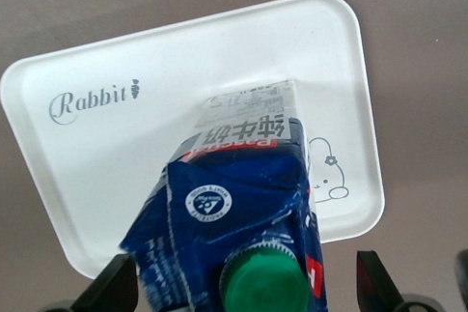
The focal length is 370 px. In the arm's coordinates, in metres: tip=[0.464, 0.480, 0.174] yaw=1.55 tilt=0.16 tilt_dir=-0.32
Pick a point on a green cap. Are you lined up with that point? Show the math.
Green cap: pixel (263, 287)
Going straight down, the gripper lands at: (247, 258)
Error right in the image ≈ 0.009 m
Error up in the image ≈ 0.014 m, ignoring height (the point only appears below the landing spot because of the viewpoint)
Image right, in the arm's axes = (cos(yaw), sin(yaw)) = (cos(1.55), sin(1.55)) = (0.021, 1.000)
Image up, in the arm's axes = (-sin(yaw), cos(yaw)) = (-1.000, 0.021)
Move = error right × image right + error up × image up = 0.009 × (0.021, 1.000) + 0.014 × (-1.000, 0.021) = (-0.014, 0.009) m
New position = tip + move = (0.464, 0.480) + (-0.014, 0.009) = (0.450, 0.489) m
Length of the move = √((-0.014)² + 0.009²) = 0.017 m
Lined up (within 0.02 m)? 0.017 < 0.02, so yes
